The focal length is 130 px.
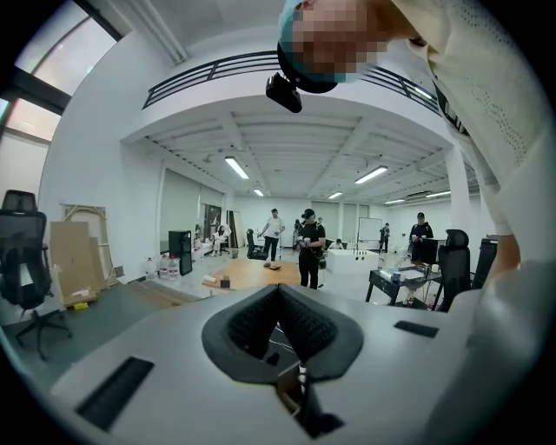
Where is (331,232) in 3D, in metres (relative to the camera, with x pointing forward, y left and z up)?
(4.997, -2.096, -0.413)

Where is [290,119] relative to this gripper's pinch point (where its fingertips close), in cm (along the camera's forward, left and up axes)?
(161.0, -17.5, 164.4)

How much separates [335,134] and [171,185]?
156.51 inches

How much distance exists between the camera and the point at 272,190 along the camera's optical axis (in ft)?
16.973

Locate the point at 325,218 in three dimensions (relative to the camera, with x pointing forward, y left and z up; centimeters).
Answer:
(503.1, -184.9, 14.2)

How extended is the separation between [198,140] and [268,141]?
142.4 centimetres

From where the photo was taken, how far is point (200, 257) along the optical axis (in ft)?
11.925

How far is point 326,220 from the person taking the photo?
16.490ft

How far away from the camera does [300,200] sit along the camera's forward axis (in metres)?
5.328

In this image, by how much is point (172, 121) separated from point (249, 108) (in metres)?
1.126

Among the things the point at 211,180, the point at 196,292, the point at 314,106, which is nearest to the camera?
the point at 314,106

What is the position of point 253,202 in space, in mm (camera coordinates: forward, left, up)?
(5504, 1092, 861)

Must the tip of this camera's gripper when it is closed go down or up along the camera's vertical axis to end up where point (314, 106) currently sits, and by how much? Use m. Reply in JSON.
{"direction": "up", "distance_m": 1.361}

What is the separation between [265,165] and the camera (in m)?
3.466

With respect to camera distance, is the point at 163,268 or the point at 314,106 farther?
the point at 163,268

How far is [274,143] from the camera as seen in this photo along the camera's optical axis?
2.410 metres

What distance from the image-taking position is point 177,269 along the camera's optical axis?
2495 mm

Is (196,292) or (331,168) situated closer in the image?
(196,292)

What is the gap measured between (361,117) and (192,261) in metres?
4.887

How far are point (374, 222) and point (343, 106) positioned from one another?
4.511m

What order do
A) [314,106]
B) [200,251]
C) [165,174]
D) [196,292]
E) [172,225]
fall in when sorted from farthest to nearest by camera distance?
[200,251]
[172,225]
[165,174]
[196,292]
[314,106]

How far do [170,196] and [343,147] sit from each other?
4254 millimetres

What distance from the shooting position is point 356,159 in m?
2.612

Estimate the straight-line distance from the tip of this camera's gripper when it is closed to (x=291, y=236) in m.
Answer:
5.207

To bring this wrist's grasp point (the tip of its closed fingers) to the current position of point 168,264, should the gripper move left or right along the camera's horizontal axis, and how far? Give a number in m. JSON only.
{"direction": "left", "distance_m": 2.556}

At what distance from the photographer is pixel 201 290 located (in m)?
2.190

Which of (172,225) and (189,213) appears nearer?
(172,225)
